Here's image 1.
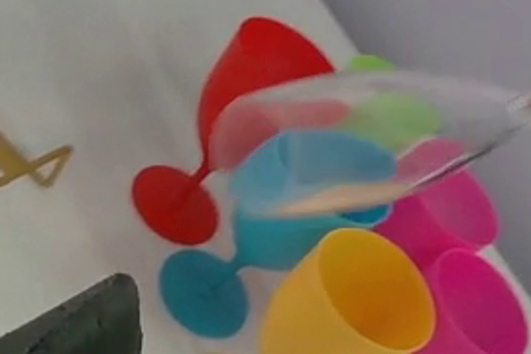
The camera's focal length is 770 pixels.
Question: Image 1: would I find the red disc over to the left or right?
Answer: left

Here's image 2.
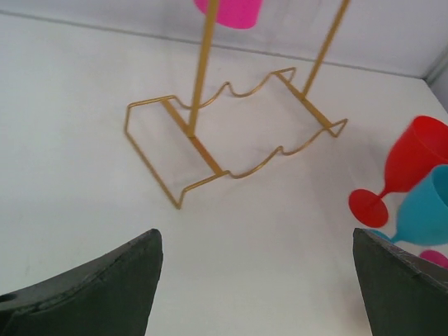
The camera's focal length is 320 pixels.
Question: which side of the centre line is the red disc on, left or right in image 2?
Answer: right

